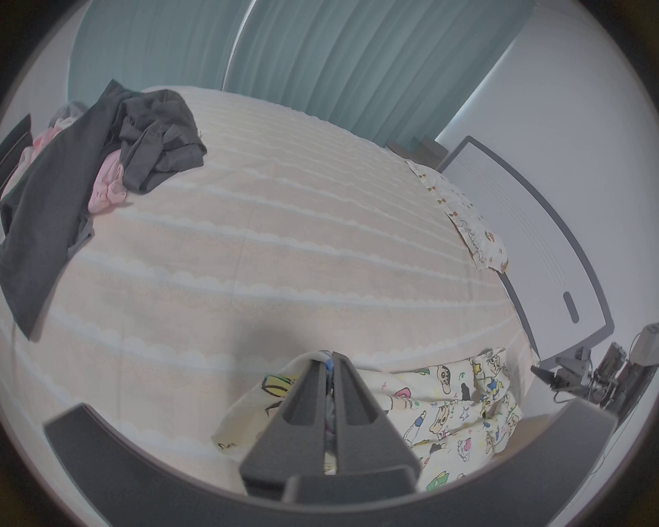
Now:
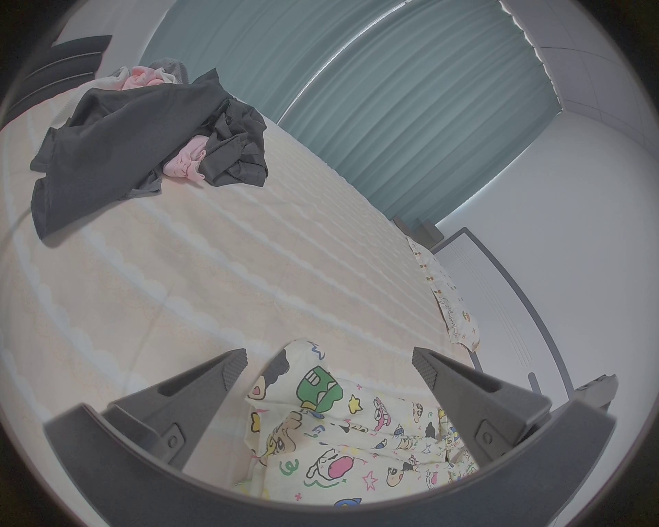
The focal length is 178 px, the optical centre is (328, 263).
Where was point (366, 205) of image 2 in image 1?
[349, 138]
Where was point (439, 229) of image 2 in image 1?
[441, 144]
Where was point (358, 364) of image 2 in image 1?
[358, 340]
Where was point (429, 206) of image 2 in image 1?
[423, 121]
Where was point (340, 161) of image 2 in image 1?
[308, 100]
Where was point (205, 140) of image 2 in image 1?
[117, 154]
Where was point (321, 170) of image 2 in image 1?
[284, 116]
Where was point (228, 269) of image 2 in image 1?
[171, 284]
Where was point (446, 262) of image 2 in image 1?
[457, 178]
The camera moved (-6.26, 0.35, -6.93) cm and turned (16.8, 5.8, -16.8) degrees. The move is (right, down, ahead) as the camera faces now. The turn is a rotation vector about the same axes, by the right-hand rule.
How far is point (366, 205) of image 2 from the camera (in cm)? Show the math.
Match in image 1: (349, 138)
Lens distortion: too large to triangulate
Estimated depth ~ 101.9 cm
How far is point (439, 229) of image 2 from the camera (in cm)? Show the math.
Match in image 1: (441, 144)
Lens distortion: too large to triangulate
Estimated depth ~ 155.2 cm
